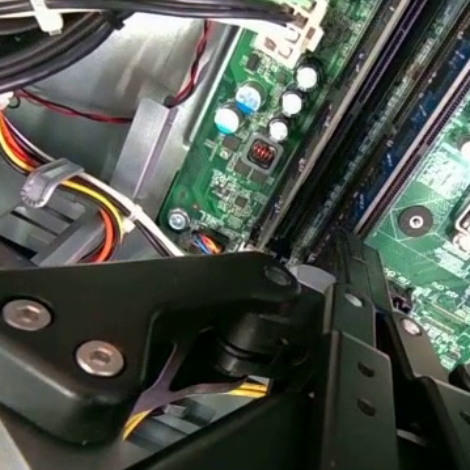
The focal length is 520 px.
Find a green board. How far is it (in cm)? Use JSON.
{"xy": [216, 189], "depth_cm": 18.3}
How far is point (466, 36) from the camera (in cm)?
14.9
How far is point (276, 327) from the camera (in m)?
0.113
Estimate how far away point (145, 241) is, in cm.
20.6
